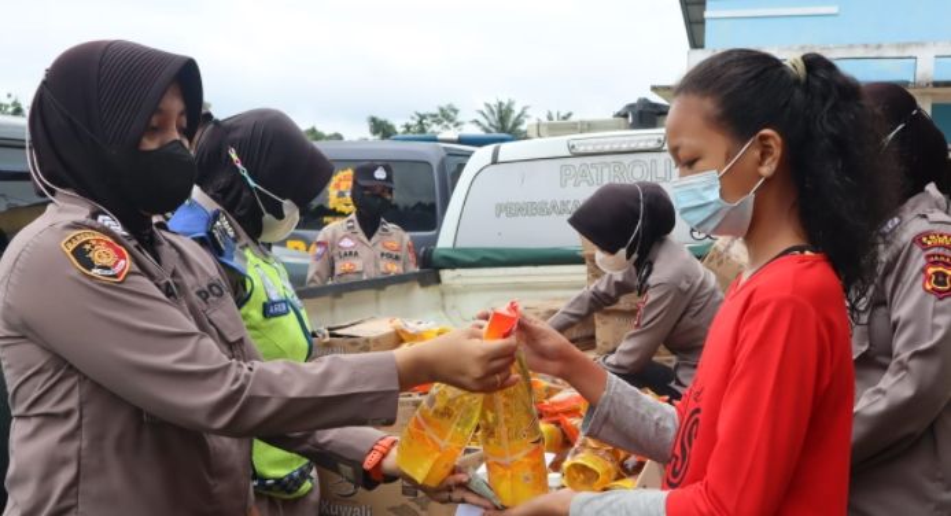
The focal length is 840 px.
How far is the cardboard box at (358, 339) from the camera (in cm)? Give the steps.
Endpoints: (314, 341), (398, 333)
Actual size ≈ 33.4 cm
Size in pixels = sqrt((398 - 314)^2 + (341 - 333)^2) = 84 px
Distance from the camera = focal length * actual size / size in pixels = 840 * 33.4 / 84 = 334.0 cm
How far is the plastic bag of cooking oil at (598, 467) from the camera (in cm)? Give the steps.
Endpoints: (561, 474), (626, 474)
Actual size ≈ 20.6 cm
Size in pixels = 626 - 561 = 65 px
Distance from the camera = focal length * actual size / size in pixels = 840 * 20.6 / 65 = 266.2 cm
